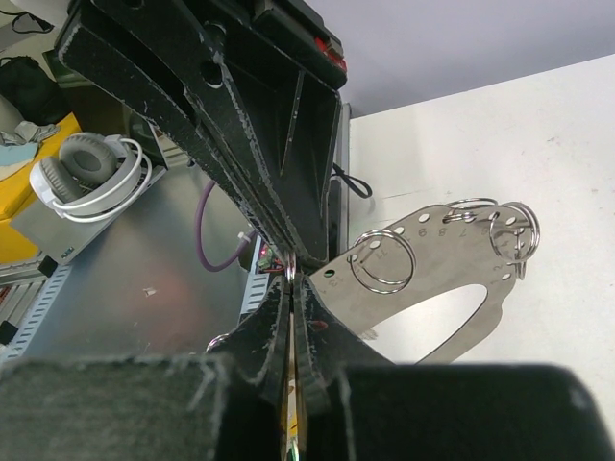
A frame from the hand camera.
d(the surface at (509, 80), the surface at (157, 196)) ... 24 inches
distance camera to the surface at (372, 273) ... 7 inches
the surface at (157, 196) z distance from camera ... 29 inches
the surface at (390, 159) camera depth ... 23 inches
